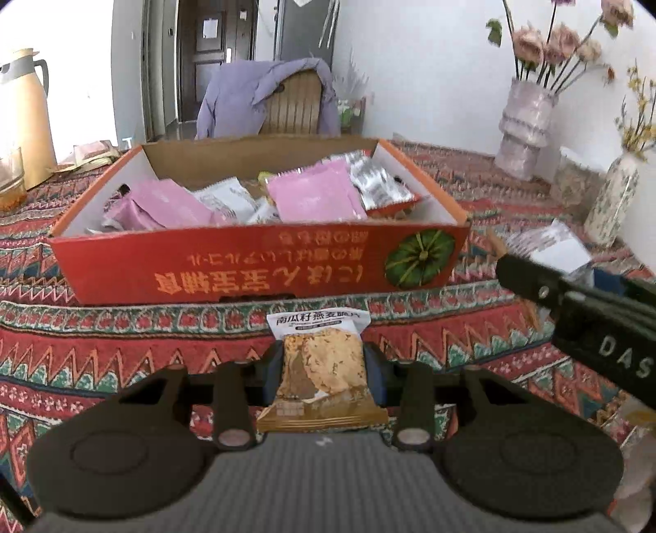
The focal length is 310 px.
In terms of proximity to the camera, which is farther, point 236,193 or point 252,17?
point 252,17

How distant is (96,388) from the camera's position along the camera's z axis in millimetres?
150

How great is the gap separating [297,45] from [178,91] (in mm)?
2308

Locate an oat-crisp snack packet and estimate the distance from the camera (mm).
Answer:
(322,370), 125 mm

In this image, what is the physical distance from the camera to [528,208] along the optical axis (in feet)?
1.471

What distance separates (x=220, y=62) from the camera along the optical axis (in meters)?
3.486

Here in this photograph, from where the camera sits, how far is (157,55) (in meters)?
2.648

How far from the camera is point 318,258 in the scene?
8.30 inches

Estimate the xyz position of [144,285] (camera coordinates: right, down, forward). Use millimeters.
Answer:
(-134, 9, 199)

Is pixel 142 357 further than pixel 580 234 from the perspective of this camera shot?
No

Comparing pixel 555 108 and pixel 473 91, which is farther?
pixel 473 91

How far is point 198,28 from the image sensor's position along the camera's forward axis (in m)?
3.027

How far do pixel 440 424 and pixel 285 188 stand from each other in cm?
20.9

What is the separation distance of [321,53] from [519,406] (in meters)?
3.174

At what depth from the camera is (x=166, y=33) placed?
2.654 m

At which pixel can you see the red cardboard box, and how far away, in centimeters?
[254, 267], 20.5 centimeters

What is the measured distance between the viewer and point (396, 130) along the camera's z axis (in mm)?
1466

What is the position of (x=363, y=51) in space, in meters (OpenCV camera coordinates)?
(0.272, -1.557, 1.730)

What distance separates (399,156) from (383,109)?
4.959 ft
